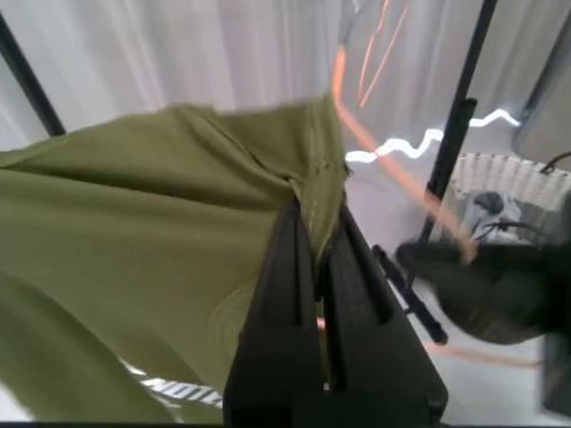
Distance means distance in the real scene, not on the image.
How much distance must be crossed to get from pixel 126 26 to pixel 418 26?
1000 mm

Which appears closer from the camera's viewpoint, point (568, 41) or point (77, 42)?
point (77, 42)

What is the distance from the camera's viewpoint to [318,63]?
1.361 meters

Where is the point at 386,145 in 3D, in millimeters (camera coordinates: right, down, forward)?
(467, -317, 1794)

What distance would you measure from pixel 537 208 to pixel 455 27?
758 millimetres

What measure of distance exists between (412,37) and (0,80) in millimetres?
1350

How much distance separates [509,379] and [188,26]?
141.3cm

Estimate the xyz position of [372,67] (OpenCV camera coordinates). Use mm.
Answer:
(332, -558, 1463)

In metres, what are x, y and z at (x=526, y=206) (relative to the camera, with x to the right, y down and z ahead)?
(0.726, -0.023, 1.165)

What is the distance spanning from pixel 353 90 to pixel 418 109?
36.5 cm

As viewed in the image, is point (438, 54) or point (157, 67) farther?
point (438, 54)

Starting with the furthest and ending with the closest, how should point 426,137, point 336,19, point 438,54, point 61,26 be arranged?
point 426,137, point 438,54, point 336,19, point 61,26

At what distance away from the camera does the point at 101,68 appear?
1.140 meters

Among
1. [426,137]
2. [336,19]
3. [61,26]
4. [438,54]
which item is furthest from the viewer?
[426,137]

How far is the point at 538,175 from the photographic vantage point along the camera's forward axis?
107.8cm

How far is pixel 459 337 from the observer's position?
1216mm

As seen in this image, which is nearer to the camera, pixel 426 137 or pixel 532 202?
pixel 532 202

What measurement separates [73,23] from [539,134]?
1806 mm

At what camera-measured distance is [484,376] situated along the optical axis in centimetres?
113.7

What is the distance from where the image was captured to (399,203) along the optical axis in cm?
161.1

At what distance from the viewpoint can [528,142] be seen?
1724mm

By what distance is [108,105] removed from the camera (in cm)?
122.7

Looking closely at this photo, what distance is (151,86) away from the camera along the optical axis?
122.1 centimetres
